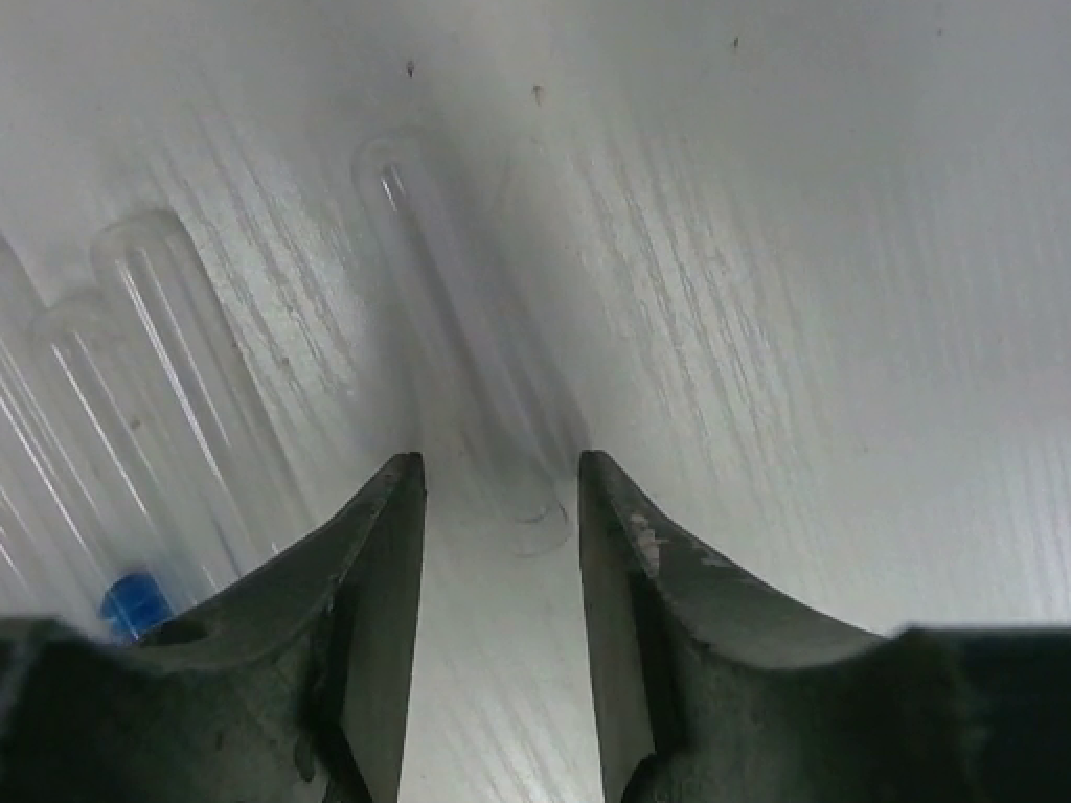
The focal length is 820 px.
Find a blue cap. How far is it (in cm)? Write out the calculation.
Pixel: (132, 607)
Edge pixels: (105, 623), (160, 588)
Apparent size = √((160 - 105)² + (623 - 588)²) = 65 px
Real size ≈ 1.2 cm
Distance = focal length · real size / apparent size = 820 · 1.2 / 65 = 15.1 cm
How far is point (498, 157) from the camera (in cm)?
13.5
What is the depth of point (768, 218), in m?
0.14
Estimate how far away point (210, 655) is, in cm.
6.3
